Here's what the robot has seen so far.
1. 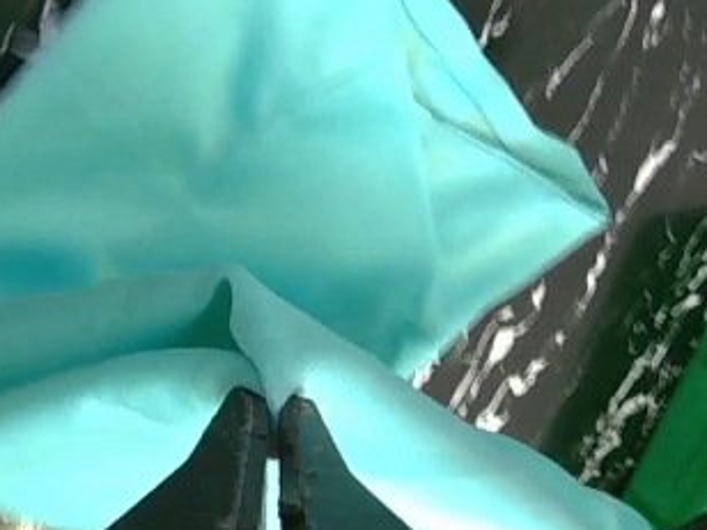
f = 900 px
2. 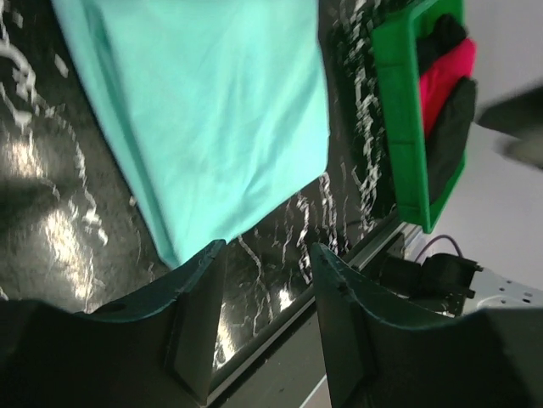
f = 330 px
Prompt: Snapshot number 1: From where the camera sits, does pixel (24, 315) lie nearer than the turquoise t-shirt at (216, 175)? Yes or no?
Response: Yes

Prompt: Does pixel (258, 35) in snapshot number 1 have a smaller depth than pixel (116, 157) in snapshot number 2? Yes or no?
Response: No

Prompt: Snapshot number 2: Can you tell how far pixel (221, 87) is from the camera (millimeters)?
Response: 262

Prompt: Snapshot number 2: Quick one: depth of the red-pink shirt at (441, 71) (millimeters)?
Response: 539

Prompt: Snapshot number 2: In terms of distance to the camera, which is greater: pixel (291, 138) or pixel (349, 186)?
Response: pixel (349, 186)

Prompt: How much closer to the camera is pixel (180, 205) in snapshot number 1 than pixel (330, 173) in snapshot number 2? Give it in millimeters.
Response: 156

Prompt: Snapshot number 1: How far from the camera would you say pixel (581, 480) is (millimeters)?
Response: 596

